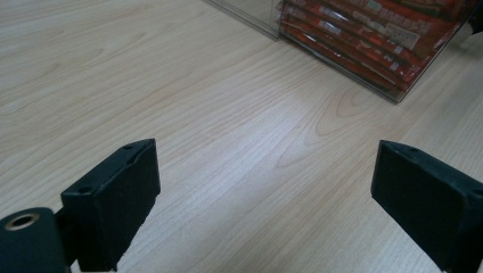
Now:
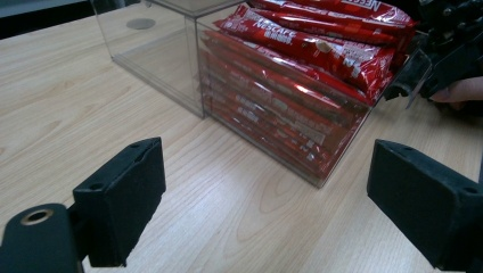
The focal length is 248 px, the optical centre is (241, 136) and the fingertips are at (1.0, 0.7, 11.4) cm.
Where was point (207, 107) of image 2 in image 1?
[283, 28]
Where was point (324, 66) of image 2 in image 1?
out of view
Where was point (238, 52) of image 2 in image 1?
out of view
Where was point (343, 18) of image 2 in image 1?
out of view
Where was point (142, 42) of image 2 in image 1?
out of view
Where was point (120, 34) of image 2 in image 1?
out of view
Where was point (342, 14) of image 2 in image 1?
out of view
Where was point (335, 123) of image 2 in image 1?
[436, 18]
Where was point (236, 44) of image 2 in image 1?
out of view
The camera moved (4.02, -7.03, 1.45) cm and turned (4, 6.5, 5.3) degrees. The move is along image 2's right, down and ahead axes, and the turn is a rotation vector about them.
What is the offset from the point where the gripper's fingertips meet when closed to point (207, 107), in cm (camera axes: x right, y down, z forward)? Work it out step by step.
In image 1: (283, 28)
Lens distortion: small
With the camera's turn undone = (283, 28) rotated by (-4, -6.5, -5.3) degrees = (245, 47)
Parallax in y = 47 - 107 = -60 px
Pixels from centre = 47 - 136 = -89 px
Depth = (focal length · move down - pixels from centre · move ahead) / parallax = (248 · (-7.03) - (-89) · 1.45) / (-60) = (-1743.44 - (-129.05)) / (-60) = -1614.39 / (-60) = 26.9 cm
Right of the camera = (x - centre x) · depth / focal length = (207 - 241) · 26.9 / 248 = -3.7 cm
Down from the camera = (y - centre y) · depth / focal length = (107 - 136) · 26.9 / 248 = -3.1 cm
From the fingertips = (right, down, depth) - fingertips = (-3.7, -3.1, 26.9) - (1.0, 0.7, 11.4) = (-4.7, -3.8, 15.5) cm
Would closing now pinch that exact spot? no
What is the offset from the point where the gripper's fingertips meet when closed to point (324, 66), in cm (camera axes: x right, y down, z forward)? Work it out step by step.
In image 1: out of view, so can't triangulate
Depth ≈ 18.0 cm
Right of the camera = (x - centre x) · depth / focal length = (324 - 241) · 18.0 / 248 = 6.0 cm
Down from the camera = (y - centre y) · depth / focal length = (66 - 136) · 18.0 / 248 = -5.1 cm
From the fingertips = (right, down, depth) - fingertips = (6.0, -5.1, 18.0) - (1.0, 0.7, 11.4) = (5.0, -5.8, 6.6) cm
Would closing now pinch that exact spot? no
